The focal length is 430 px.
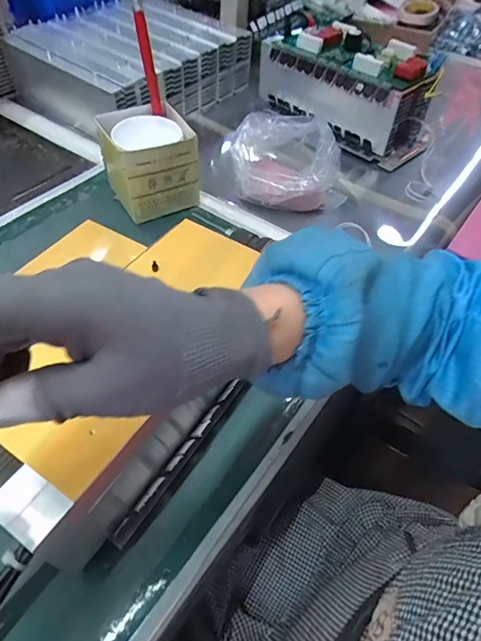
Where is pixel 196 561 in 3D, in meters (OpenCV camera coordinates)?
(-0.036, 0.198, 0.350)

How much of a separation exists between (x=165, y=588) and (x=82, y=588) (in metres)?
0.066

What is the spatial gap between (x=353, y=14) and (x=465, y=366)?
1073mm

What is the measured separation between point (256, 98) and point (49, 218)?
0.518 meters

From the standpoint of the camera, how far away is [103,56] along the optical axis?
2.399 feet

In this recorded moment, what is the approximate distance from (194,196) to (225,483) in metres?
0.416

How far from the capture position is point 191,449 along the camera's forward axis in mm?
376

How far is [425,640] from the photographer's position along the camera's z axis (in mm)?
245

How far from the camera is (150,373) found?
0.180 meters

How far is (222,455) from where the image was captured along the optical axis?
15.54 inches

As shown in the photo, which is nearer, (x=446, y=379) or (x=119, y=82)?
(x=446, y=379)

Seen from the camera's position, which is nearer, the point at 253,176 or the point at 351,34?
the point at 253,176

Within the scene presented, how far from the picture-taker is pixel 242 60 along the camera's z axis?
2.844 ft

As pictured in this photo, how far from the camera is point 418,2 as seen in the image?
1.315 meters

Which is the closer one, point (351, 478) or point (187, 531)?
point (187, 531)

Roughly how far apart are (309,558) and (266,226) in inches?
16.74

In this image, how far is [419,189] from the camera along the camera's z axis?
650 millimetres

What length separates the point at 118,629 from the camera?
312 millimetres

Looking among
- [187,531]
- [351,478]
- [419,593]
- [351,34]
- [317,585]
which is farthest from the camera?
[351,478]

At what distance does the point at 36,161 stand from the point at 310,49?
498 mm

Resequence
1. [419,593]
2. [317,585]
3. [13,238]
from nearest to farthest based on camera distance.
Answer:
1. [419,593]
2. [317,585]
3. [13,238]

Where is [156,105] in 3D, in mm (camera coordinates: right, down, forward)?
(-118, -302, 597)

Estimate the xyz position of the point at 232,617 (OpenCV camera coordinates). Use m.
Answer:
(-0.008, 0.319, 0.458)
